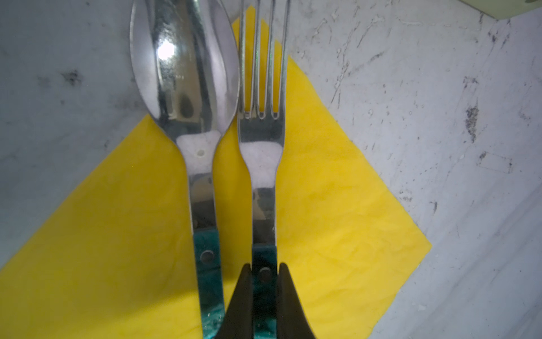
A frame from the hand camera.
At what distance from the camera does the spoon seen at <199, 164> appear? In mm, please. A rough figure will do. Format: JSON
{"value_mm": 88}
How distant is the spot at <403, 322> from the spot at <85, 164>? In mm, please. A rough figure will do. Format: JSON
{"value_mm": 239}
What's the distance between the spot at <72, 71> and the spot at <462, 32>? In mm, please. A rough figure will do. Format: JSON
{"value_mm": 240}
